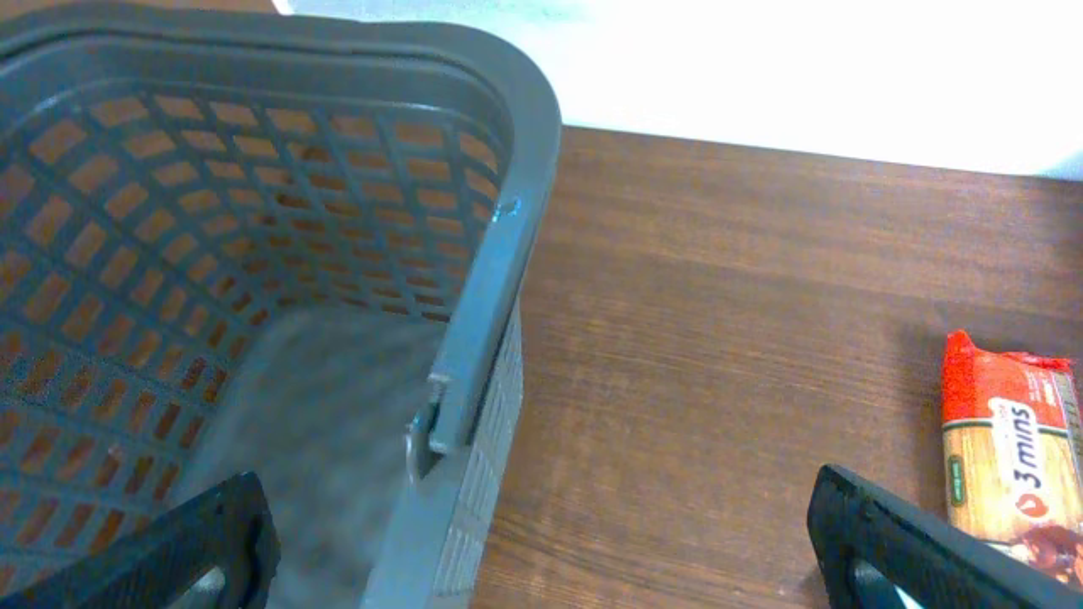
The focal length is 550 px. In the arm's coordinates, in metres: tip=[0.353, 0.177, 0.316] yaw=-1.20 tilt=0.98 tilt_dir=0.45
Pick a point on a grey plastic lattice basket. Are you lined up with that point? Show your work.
Grey plastic lattice basket: at (491, 290)
Spot straight below the gripper: (593, 589)
Error right in the image ≈ -0.021 m
Error up in the image ≈ 0.072 m
Image right, in the arm's axes = (cos(yaw), sin(yaw)) = (cos(-1.20), sin(-1.20)) = (0.362, -0.932)
Image up, in the arm's axes = (-sin(yaw), cos(yaw)) = (0.932, 0.362)
Move = error right × image right + error up × image up = -0.021 × (0.362, -0.932) + 0.072 × (0.932, 0.362) = (0.060, 0.046) m
Goal = tip + move = (0.353, 0.177) + (0.060, 0.046) = (0.413, 0.223) m
Length of the move = √(0.060² + 0.046²) = 0.076 m
Lined up (within 0.02 m)? 0.076 ≥ 0.02, so no
